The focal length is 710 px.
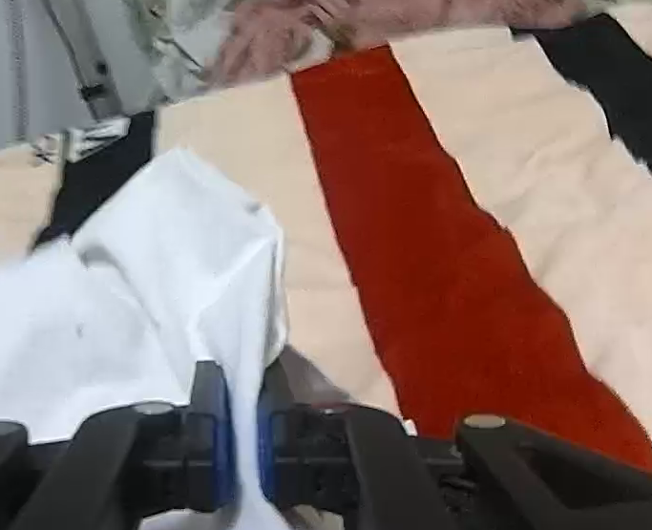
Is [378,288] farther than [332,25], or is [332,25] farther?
[332,25]

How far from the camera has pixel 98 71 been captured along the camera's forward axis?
139.2cm

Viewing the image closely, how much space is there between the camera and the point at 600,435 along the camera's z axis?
0.842ft

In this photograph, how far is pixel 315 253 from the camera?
397 mm

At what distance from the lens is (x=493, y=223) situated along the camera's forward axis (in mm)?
393

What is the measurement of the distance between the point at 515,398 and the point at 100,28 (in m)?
1.45

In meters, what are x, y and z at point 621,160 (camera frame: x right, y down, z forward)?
(0.190, -0.062, 0.421)

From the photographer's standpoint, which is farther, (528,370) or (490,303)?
(490,303)

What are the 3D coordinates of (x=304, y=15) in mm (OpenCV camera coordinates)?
(-31, -417, 1141)

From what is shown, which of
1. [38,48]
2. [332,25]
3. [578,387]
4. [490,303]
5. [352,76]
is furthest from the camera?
[38,48]

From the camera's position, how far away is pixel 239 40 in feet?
3.78

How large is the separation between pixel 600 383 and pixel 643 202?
0.15 m

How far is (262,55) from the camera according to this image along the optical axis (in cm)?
113.9

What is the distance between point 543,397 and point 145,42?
54.12 inches

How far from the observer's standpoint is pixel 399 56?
0.58 m

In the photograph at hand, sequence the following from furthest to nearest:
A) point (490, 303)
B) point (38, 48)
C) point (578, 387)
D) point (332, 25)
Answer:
point (38, 48) → point (332, 25) → point (490, 303) → point (578, 387)

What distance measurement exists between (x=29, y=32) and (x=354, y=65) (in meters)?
1.11

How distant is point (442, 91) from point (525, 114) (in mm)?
76

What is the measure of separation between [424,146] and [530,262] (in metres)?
0.15

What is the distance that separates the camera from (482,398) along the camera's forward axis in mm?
284

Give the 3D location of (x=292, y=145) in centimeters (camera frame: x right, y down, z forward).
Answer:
(-2.3, -8.5, 50.1)

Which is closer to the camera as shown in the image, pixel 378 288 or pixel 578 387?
pixel 578 387

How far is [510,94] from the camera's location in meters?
0.51
